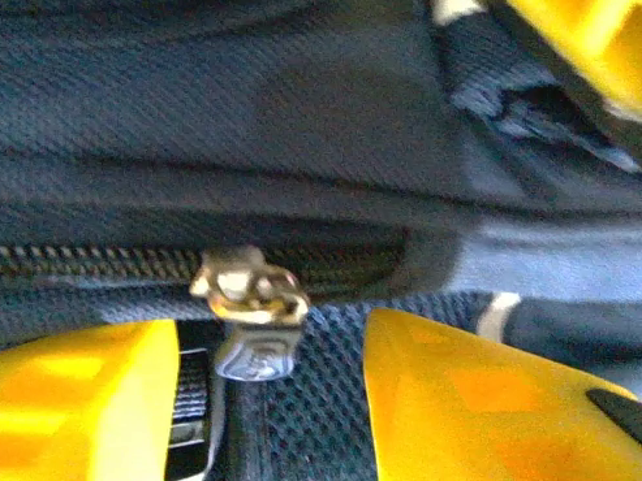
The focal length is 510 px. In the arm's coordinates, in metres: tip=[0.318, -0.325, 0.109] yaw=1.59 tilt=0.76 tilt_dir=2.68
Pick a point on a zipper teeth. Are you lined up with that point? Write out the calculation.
Zipper teeth: at (317, 264)
Where the gripper would land if lowered straight down: (270, 333)
Offset right in the image ~ 0.003 m
Offset up in the image ~ 0.013 m
Image right, in the arm's axes = (cos(yaw), sin(yaw)) = (cos(1.59), sin(1.59)) = (-0.019, 1.000)
Image up, in the arm's axes = (-sin(yaw), cos(yaw)) = (-1.000, -0.019)
Move = offset right * image right + offset up * image up = 0.003 * (-0.019, 1.000) + 0.013 * (-1.000, -0.019) = (-0.013, 0.003) m
Target = tip + move = (0.318, -0.325) + (-0.013, 0.003) = (0.305, -0.322) m
Length of the move = sqrt((-0.013)**2 + 0.003**2) = 0.013 m
Lined up (within 0.02 m)? 0.013 < 0.02, so yes
